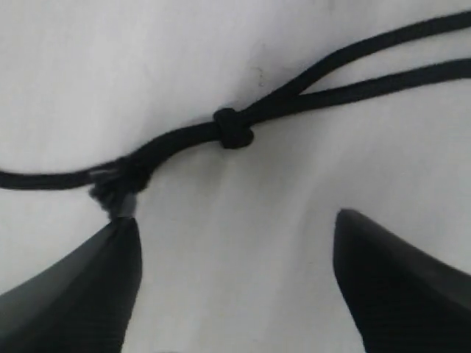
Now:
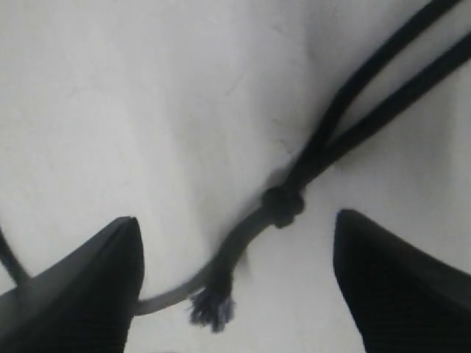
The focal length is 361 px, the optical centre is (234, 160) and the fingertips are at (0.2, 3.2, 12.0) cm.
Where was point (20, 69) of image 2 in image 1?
out of view
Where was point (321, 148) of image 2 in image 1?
[294, 95]
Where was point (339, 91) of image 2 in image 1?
[336, 52]
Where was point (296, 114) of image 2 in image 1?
[289, 54]
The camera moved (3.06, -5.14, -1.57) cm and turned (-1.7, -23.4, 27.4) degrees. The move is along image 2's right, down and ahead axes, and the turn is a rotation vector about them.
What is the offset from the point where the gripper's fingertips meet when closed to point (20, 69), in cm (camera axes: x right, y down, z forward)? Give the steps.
In image 1: out of view, so can't triangulate
Depth by eye: about 17.8 cm
Right of the camera: about -10.4 cm
Down from the camera: about -4.4 cm
Offset = (right, down, depth) - fingertips = (-10.4, -4.4, 17.8) - (0.2, 3.2, 12.0) = (-10.6, -7.6, 5.8) cm
Would closing now pinch that exact spot? no
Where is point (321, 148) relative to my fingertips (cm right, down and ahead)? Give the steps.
In image 1: (294, 95)
Lens distortion: small
With the camera's turn undone = (294, 95) rotated by (1.7, 23.4, -27.4) degrees = (412, 12)
Parallax in y = 12 - 148 = -136 px
Pixels from centre = 12 - 160 = -148 px
Depth = (focal length * move down - pixels from centre * move ahead) / parallax = (361 * (-5.14) - (-148) * (-1.57)) / (-136) = (-1855.54 - 232.36) / (-136) = -2087.9 / (-136) = 15.4 cm
Right of the camera = (x - centre x) * depth / focal length = (321 - 234) * 15.4 / 361 = 3.7 cm
Down from the camera = (y - centre y) * depth / focal length = (148 - 160) * 15.4 / 361 = -0.5 cm
Offset = (right, down, depth) - fingertips = (3.7, -0.5, 15.4) - (0.2, 3.2, 12.0) = (3.5, -3.7, 3.4) cm
Would closing now pinch that exact spot? no
